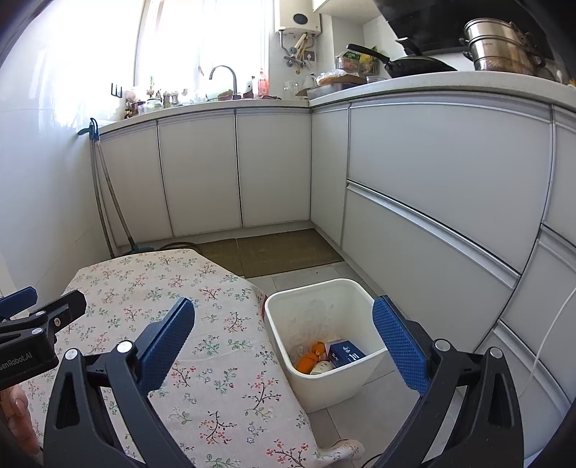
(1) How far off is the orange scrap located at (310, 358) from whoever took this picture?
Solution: 50.8 cm.
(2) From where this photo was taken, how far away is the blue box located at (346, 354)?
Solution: 46.3 cm.
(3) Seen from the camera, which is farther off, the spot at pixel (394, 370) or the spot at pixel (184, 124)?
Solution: The spot at pixel (184, 124).
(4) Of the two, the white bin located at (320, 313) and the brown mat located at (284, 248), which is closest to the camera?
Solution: The white bin.
